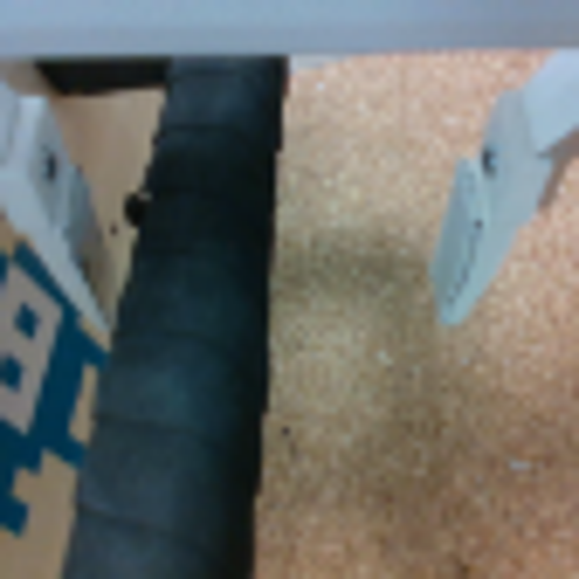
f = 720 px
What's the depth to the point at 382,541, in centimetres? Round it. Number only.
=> 25
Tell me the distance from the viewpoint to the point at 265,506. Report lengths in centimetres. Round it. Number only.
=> 27
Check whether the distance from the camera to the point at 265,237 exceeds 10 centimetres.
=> yes
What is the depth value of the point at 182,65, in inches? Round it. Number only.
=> 7
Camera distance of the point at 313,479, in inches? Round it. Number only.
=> 11
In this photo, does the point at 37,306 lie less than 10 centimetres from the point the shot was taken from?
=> no
